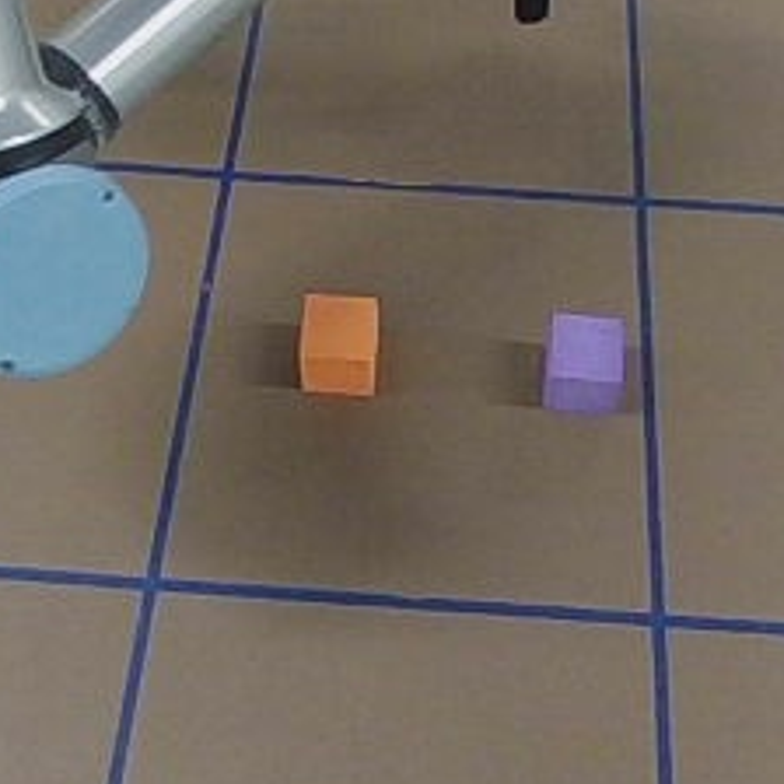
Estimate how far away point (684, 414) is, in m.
1.107
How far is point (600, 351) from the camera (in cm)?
107.3
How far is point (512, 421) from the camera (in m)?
1.100
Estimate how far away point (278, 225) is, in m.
1.220
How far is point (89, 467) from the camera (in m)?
1.080
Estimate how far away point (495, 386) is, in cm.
111.8
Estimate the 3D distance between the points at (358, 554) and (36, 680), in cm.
26.1
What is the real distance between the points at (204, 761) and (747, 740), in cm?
40.0
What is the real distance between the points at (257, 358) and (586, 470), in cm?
29.9
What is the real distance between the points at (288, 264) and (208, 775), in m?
0.443
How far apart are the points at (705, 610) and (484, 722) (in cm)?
19.4
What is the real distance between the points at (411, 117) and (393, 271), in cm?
18.3
